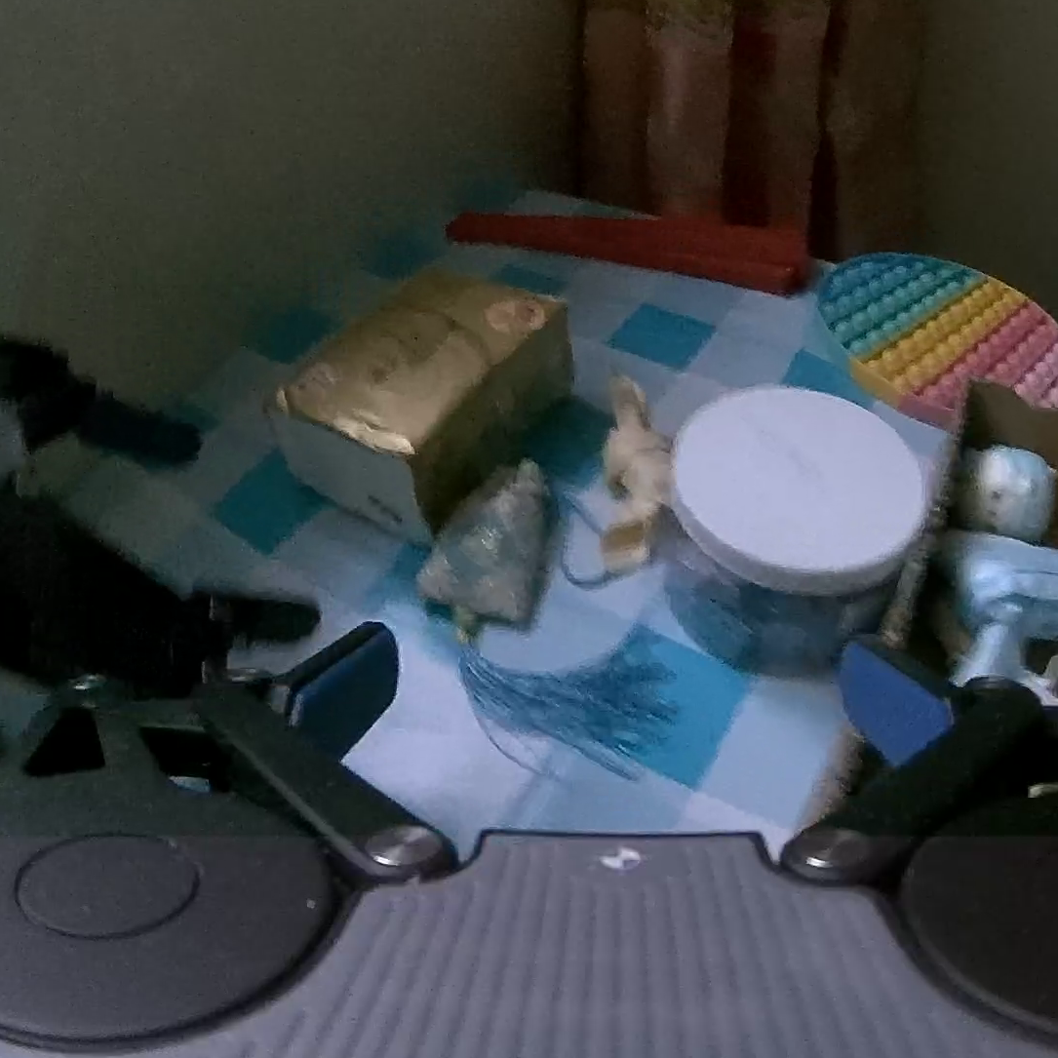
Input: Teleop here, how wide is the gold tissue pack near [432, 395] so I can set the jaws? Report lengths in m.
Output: 0.14 m
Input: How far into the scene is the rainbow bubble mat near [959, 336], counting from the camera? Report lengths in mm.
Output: 438 mm
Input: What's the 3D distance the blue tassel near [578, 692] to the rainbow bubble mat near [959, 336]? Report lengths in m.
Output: 0.34 m
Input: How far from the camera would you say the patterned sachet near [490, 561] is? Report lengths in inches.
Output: 12 in
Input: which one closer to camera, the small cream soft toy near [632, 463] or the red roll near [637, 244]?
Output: the small cream soft toy
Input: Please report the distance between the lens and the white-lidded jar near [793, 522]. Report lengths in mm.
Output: 245 mm
